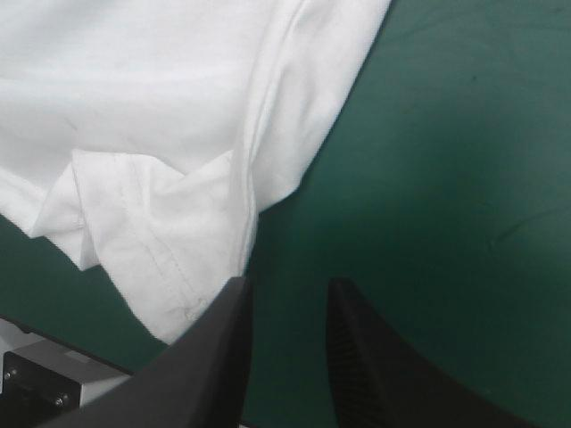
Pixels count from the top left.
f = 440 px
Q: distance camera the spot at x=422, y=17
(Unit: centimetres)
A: The depth is 14.0 centimetres.
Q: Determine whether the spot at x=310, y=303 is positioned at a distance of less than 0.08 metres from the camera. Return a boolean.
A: false
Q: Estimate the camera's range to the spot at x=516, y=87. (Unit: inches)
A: Its depth is about 5.2 inches.
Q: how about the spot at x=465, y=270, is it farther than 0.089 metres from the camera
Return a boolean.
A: true
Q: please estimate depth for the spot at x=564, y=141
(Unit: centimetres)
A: The depth is 13.0 centimetres.
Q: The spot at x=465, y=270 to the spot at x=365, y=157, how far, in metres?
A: Roughly 0.049 metres in a straight line.
